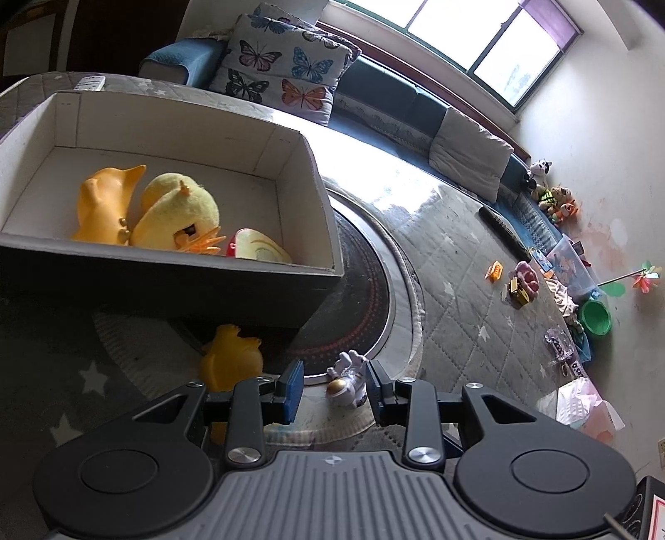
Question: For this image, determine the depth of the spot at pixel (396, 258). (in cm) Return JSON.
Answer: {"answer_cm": 35.5}

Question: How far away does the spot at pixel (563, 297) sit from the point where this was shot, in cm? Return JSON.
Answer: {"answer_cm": 132.7}

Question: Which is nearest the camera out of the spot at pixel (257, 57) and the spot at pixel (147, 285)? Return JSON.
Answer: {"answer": "spot at pixel (147, 285)"}

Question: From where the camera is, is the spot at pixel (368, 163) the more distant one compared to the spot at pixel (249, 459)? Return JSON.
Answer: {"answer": true}

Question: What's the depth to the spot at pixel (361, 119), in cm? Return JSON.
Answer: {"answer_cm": 160.9}

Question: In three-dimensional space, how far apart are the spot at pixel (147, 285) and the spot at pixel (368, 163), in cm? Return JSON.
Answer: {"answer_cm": 42.3}

